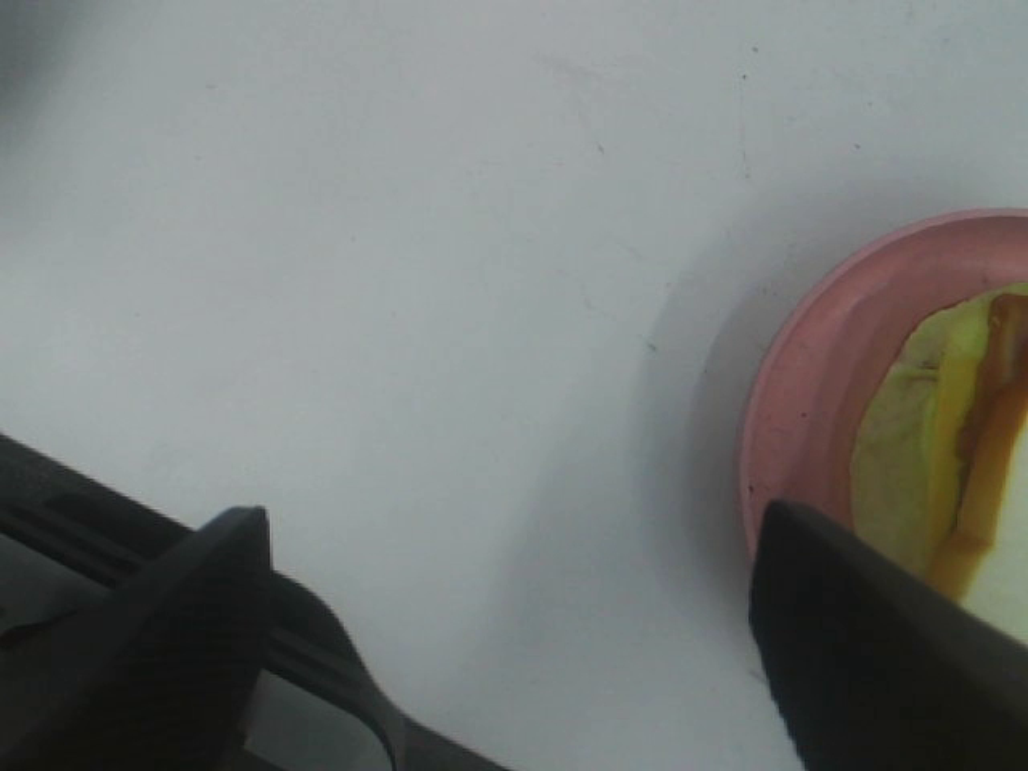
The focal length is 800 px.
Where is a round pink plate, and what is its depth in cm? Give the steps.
Pixel: (803, 403)
Edges: (745, 528), (969, 213)
Size in the image = sqrt((969 - 745)^2 + (528 - 213)^2) = 387 px
Real size ≈ 13.9 cm
Depth = focal length * real size / size in the image = 800 * 13.9 / 387 = 28.7 cm
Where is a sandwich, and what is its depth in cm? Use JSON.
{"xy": [948, 458], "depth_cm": 28.5}
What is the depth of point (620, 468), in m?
0.308
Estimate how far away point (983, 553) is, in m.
0.259
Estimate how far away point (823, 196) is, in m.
0.324
